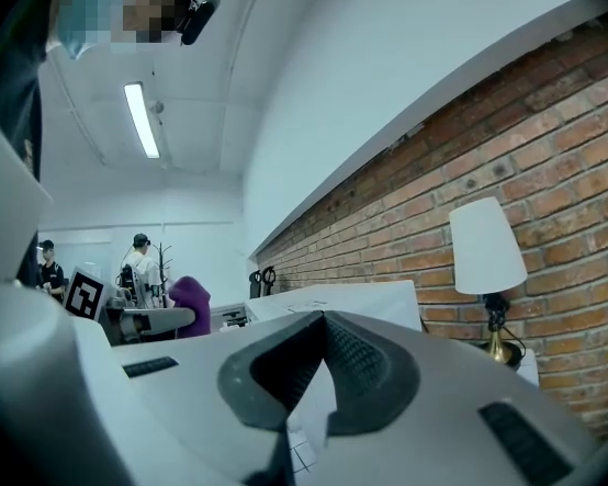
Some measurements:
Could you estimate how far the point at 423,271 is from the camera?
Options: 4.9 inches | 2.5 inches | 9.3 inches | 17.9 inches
17.9 inches
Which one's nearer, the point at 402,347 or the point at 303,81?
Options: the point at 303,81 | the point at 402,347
the point at 402,347
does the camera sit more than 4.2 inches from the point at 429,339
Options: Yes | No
No
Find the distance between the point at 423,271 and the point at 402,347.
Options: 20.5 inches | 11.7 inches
20.5 inches
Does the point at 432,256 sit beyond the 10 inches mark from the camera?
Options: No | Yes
Yes
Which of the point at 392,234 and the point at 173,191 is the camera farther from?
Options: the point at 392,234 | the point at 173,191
the point at 173,191
